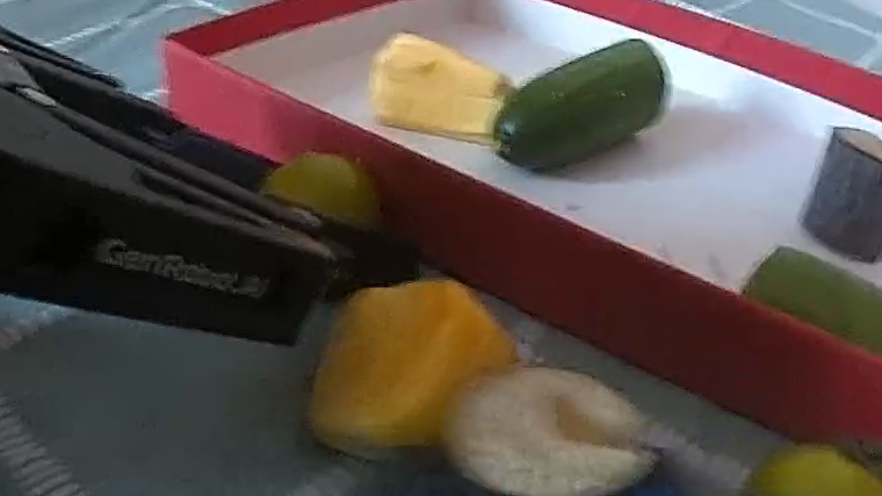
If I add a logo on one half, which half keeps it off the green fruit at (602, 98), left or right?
left
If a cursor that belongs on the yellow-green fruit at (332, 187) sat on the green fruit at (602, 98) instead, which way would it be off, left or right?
right
